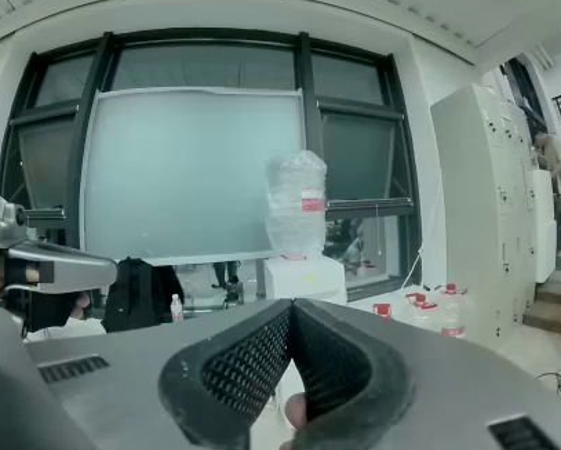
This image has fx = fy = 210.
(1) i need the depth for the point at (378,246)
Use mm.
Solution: 1760 mm
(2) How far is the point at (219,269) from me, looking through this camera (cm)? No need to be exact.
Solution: 147 cm
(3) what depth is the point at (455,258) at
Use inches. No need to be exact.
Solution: 49 in
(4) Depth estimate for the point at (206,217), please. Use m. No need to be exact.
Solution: 1.38 m
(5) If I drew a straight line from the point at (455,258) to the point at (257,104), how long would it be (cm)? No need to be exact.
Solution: 187 cm
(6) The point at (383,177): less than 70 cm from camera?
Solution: Nope
